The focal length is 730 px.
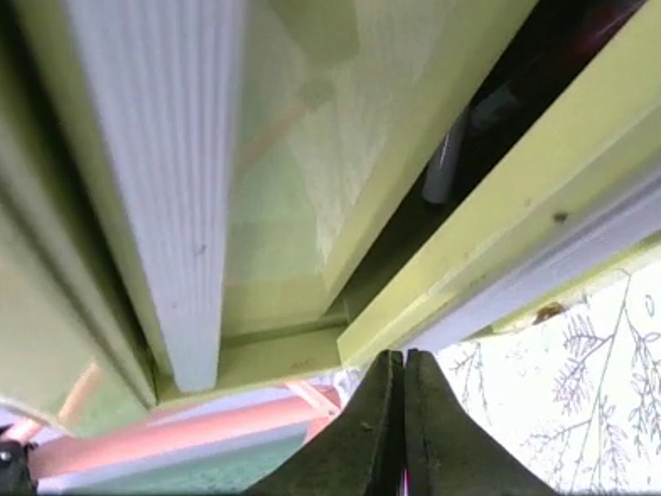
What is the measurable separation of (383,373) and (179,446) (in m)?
0.398

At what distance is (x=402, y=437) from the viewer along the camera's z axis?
0.098 meters

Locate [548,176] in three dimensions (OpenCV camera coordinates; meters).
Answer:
(0.031, -0.010, 0.102)

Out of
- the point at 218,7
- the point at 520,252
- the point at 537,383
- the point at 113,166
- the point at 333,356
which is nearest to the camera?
the point at 218,7

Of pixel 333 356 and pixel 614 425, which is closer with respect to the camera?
pixel 614 425

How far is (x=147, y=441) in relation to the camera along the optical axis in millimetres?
486

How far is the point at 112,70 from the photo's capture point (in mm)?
65

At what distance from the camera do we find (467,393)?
36.3cm

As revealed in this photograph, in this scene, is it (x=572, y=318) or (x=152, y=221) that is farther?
(x=572, y=318)

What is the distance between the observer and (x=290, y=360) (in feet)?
0.856

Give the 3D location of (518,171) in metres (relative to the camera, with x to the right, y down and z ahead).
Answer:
(0.029, -0.012, 0.111)

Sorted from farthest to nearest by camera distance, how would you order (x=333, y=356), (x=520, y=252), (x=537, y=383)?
(x=537, y=383)
(x=333, y=356)
(x=520, y=252)

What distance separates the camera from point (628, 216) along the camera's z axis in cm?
10.2

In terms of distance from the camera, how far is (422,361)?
0.134 meters

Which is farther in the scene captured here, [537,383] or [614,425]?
[537,383]

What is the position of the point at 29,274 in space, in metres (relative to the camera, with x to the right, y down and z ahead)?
(-0.037, 0.003, 0.095)

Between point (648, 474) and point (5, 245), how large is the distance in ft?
0.680

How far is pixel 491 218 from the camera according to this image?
12.3cm

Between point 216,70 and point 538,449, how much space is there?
0.266 m

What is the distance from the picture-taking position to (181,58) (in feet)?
0.215

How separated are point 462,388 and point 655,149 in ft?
0.977

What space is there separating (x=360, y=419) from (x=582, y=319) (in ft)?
0.547
